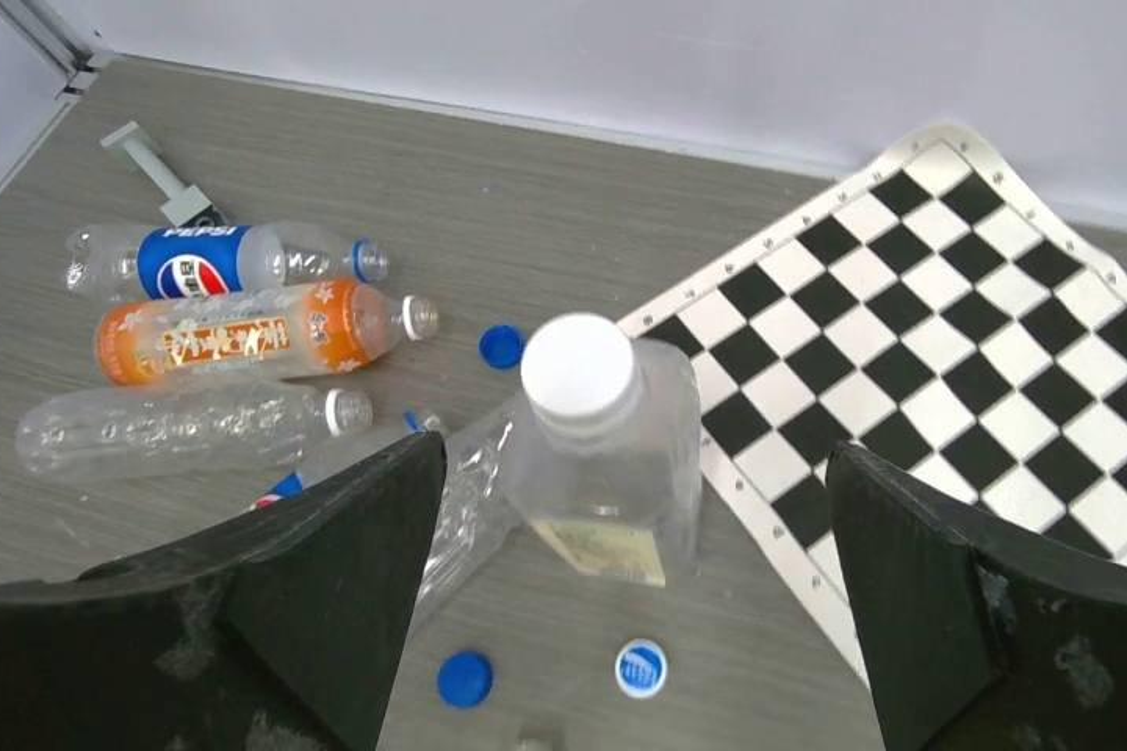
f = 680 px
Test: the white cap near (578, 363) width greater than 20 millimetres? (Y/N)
Y
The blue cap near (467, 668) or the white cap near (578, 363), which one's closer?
The white cap is closer.
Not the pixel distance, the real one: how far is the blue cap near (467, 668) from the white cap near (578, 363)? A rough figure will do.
Looks like 10 inches.
